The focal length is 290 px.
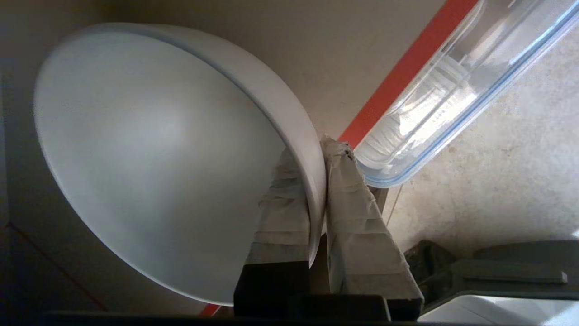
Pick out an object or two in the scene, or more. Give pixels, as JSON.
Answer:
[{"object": "small round white ceramic bowl", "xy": [149, 163]}]

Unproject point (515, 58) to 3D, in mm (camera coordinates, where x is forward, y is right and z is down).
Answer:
(250, 195, -93)

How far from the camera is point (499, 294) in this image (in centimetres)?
39.9

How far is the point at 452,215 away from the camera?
62.9cm

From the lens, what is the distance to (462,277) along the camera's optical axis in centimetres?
44.2

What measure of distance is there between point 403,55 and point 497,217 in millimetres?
629

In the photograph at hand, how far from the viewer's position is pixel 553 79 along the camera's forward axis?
48.2 centimetres

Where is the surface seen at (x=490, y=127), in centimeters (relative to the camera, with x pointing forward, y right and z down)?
(54.2, 37.4, -7.0)

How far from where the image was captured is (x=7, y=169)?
0.979 ft

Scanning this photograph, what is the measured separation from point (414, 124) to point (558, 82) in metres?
0.372

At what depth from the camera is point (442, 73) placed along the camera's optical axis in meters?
0.286

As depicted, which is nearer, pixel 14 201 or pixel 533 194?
pixel 14 201

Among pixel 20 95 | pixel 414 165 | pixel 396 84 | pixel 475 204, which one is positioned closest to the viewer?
pixel 396 84

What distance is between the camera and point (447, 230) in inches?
25.36

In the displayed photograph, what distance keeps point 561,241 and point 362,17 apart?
0.642m

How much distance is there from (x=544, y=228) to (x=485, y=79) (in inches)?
18.93

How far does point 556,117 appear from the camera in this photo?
498mm

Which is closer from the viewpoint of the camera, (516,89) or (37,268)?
(37,268)
